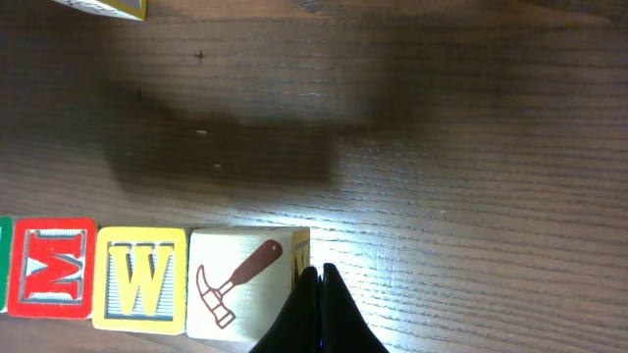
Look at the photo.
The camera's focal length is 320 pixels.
Prompt: left/right + up/down from the gripper's centerline to the red block at (51,279)
No need to be exact.
Response: Pointing the fingers straight at the red block at (51,279) calls for a shift of 75 mm to the left and 5 mm up.

Prompt: In this image, how far are the gripper's fingertips from the yellow-orange block at (140,274)? No need to be exact.
Response: Measured at the fingertips, my distance to the yellow-orange block at (140,274) is 48 mm.

Prompt: Do you know how far the fingertips are from the hammer? No need to be exact.
Response: The gap between the jaw tips and the hammer is about 21 mm.

Prompt: Tell me how far into the scene the red block at (51,279) sits, measured from the camera. No need to be exact.
Response: In this image, the depth of the red block at (51,279) is roughly 92 mm.

